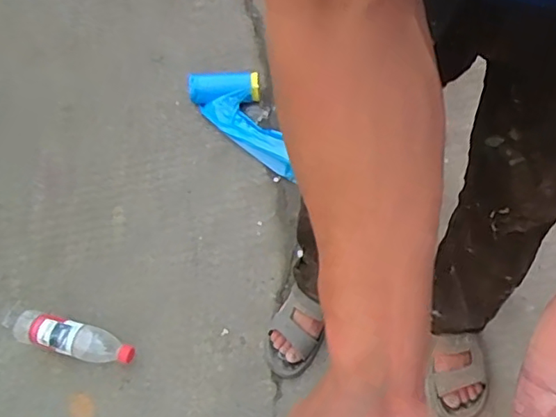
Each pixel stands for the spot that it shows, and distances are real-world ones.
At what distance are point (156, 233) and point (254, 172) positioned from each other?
0.27 meters

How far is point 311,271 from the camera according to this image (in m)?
1.00

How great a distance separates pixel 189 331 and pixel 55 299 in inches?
11.05

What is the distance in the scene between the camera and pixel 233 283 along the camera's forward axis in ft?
3.70

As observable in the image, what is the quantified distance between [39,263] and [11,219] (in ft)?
0.43

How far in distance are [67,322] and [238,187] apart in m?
0.46

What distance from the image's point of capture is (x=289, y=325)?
3.377 ft

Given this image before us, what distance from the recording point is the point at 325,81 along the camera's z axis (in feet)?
1.01

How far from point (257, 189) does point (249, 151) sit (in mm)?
109

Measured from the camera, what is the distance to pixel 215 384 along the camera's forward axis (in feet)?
3.36

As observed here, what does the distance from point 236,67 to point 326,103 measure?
1.23m

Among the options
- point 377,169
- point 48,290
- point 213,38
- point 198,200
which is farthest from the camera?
point 213,38

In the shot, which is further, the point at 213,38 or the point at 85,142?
the point at 213,38

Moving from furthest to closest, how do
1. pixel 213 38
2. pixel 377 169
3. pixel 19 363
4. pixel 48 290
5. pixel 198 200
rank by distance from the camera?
pixel 213 38 → pixel 198 200 → pixel 48 290 → pixel 19 363 → pixel 377 169

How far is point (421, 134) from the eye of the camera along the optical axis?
31.1cm

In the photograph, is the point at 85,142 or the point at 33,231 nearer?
the point at 33,231

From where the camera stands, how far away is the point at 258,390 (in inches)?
39.91

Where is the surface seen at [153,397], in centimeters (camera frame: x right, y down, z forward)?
(-22.3, 34.3, 101.0)

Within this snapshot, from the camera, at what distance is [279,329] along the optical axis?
40.71 inches

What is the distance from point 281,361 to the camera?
1.02 meters

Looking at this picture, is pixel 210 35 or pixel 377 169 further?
pixel 210 35

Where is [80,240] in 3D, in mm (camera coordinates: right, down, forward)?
(-420, 68, 1214)

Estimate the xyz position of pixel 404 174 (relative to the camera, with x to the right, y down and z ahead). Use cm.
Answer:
(7.1, -1.9, 30.8)
